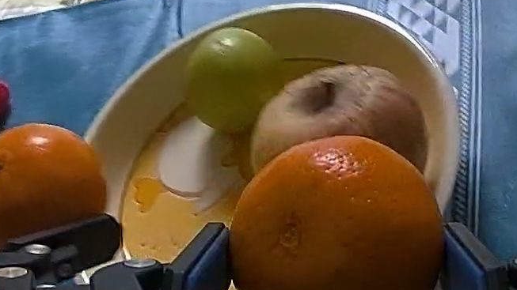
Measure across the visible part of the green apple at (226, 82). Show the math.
Real span ≈ 5.4 cm
Edges: (201, 121), (258, 36)
Span in pixels = √((258 - 201)² + (121 - 36)²) = 102 px
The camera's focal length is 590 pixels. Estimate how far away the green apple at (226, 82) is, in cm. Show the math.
Depth = focal length × real span / span in pixels = 590 × 5.4 / 102 = 31.2 cm
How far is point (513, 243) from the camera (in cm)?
23.1
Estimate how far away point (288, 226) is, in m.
0.12
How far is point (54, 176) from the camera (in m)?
0.20
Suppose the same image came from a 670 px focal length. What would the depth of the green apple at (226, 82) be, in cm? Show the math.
Depth = focal length × real span / span in pixels = 670 × 5.4 / 102 = 35.5 cm
